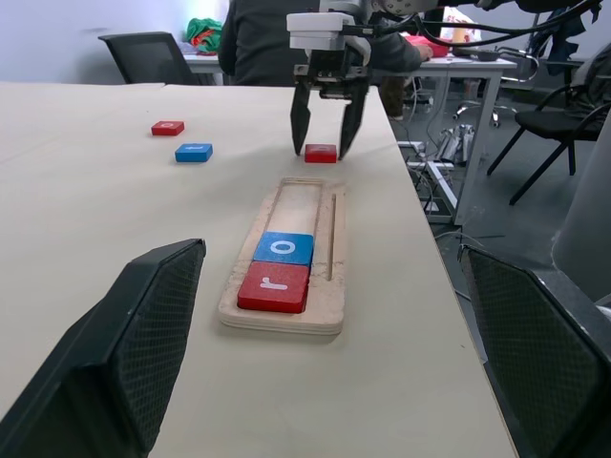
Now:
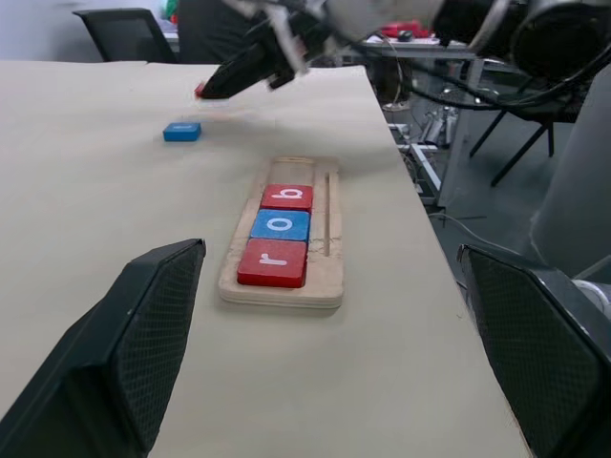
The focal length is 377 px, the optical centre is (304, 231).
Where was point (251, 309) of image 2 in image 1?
[250, 334]
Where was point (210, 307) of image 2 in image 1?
[209, 330]
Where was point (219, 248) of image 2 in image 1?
[221, 271]
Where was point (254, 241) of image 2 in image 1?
[256, 265]
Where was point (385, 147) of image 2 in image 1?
[394, 166]
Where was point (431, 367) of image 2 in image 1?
[433, 400]
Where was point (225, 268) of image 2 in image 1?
[226, 291]
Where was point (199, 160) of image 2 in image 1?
[208, 181]
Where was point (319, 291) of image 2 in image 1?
[319, 317]
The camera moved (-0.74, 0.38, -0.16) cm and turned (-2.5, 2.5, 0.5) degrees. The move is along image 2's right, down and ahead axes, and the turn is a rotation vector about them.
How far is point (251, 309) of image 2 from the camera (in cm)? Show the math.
In image 1: (250, 334)
Lens distortion: small
Corrected for the turn = (250, 334) rotated by (2.5, -2.5, -0.5) degrees = (235, 318)
Disparity in x = 235 - 251 = -16 px
Pixels from centre = 235 - 304 = -69 px
Depth = (focal length * move right - pixels from centre * move ahead) / disparity = (377 * (-0.74) - (-69) * (-0.16)) / (-16) = (-278.98 - 11.04) / (-16) = -290.02 / (-16) = 18.1 cm
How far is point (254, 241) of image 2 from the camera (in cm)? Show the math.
In image 1: (256, 265)
Lens distortion: small
Corrected for the turn = (256, 265) rotated by (2.5, -2.5, -0.5) degrees = (240, 249)
Disparity in x = 240 - 254 = -14 px
Pixels from centre = 240 - 304 = -64 px
Depth = (focal length * move right - pixels from centre * move ahead) / disparity = (377 * (-0.74) - (-64) * (-0.16)) / (-14) = (-278.98 - 10.24) / (-14) = -289.22 / (-14) = 20.7 cm
